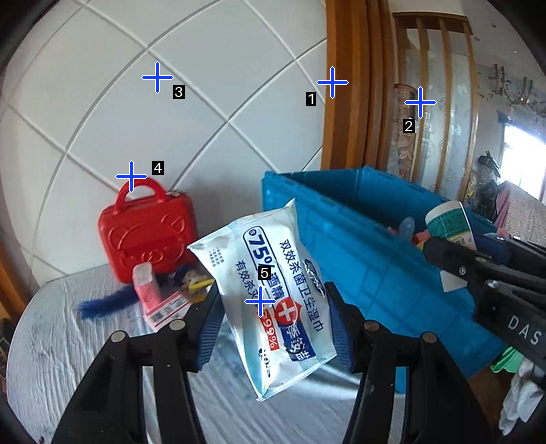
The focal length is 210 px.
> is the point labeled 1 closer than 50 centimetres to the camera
no
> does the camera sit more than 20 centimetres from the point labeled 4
yes
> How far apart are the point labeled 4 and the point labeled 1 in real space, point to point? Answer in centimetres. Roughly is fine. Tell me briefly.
Somewhere around 85 centimetres.
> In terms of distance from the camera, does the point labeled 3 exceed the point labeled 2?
no
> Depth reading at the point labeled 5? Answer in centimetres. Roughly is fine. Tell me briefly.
Looks like 11 centimetres.
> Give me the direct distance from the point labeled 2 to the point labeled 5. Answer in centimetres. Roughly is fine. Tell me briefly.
Looks like 171 centimetres.
